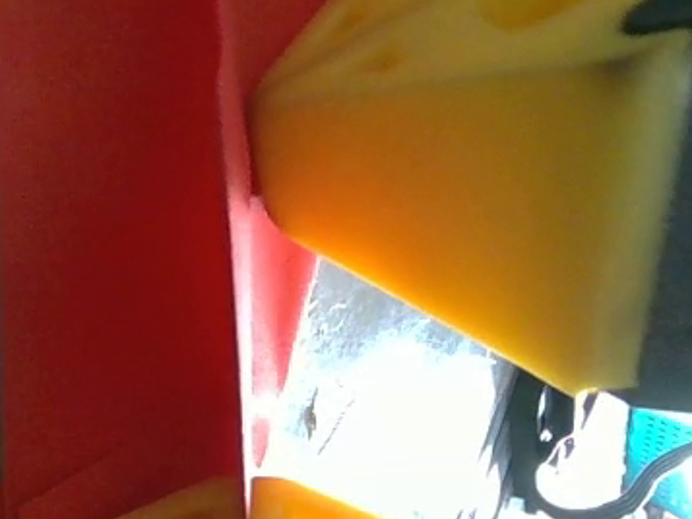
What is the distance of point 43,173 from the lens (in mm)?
68

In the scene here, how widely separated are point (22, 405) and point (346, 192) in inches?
1.46

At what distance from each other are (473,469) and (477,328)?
0.194m

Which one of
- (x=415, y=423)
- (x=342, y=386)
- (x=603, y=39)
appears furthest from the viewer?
(x=415, y=423)

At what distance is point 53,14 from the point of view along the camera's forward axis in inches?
2.58

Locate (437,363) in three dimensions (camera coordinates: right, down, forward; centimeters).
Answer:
(2.2, 2.6, 20.0)

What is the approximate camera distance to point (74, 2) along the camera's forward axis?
0.067m

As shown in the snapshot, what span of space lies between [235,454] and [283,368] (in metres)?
0.016

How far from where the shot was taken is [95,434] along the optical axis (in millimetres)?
77

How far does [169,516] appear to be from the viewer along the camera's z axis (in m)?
0.079

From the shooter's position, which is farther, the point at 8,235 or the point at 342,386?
the point at 342,386

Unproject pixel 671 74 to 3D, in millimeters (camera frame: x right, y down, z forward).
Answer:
(22, -12, 54)

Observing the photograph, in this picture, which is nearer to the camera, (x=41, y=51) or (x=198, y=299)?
(x=41, y=51)

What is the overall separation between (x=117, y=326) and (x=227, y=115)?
0.025m

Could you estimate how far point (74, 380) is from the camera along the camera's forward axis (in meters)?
0.074

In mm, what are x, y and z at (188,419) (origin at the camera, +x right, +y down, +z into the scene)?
(-19, 19, 89)

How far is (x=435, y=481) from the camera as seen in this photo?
214 millimetres

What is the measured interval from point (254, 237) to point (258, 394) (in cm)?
2.4

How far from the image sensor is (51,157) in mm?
68

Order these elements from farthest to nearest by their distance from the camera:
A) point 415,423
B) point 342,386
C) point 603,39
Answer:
point 415,423 > point 342,386 > point 603,39

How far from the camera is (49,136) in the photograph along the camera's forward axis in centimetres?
6.8

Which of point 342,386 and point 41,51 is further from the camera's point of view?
point 342,386
